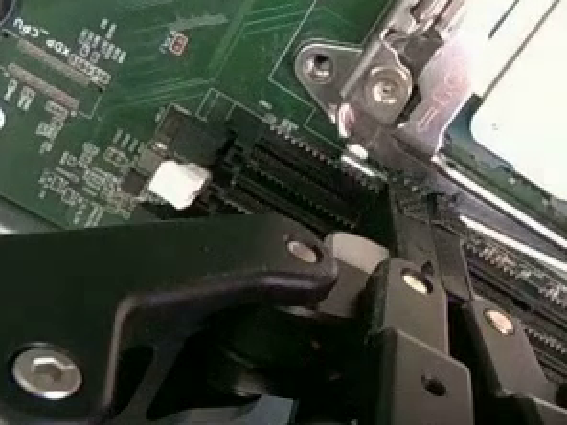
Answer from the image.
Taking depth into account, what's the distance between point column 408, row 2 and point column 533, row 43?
Somewhere around 23 millimetres.
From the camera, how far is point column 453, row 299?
That's 125 millimetres.
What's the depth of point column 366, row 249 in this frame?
Roughly 131 millimetres.
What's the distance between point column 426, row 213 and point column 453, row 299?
Roughly 28 millimetres.
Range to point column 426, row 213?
It's 149 millimetres away.
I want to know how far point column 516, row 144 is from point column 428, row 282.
I get 39 millimetres.
